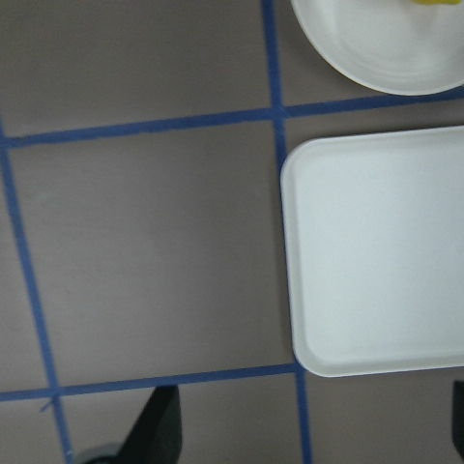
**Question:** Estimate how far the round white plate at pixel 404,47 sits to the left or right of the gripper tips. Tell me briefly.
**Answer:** Just about 8.9 cm to the right.

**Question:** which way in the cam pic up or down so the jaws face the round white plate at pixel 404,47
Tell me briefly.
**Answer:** Up, in its own frame.

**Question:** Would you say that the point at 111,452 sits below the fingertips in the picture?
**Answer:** Yes.

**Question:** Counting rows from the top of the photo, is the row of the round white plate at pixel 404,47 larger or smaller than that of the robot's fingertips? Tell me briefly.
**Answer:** The row number is smaller for the round white plate at pixel 404,47.

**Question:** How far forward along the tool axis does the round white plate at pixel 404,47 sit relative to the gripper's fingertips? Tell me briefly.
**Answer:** Looks like 22.8 cm.

